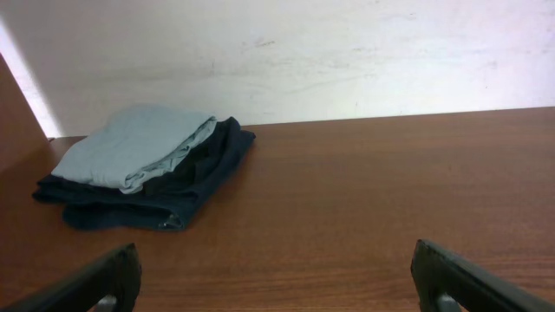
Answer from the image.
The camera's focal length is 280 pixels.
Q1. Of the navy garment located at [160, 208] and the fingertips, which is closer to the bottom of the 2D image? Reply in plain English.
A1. The fingertips are closer to the bottom edge than the navy garment located at [160, 208].

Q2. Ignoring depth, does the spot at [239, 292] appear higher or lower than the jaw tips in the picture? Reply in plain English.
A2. In the picture, the spot at [239, 292] appears lower than the jaw tips.

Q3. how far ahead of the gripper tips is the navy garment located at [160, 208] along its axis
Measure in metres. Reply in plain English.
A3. Moving straight along its axis, the tool tip reaches the level of the navy garment located at [160, 208] after 0.213 m.

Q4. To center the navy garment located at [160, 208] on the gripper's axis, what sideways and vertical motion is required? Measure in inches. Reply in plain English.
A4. The sideways and vertical offset from the gripper's axis to the navy garment located at [160, 208] is 5.8 in left and 5.4 in down.

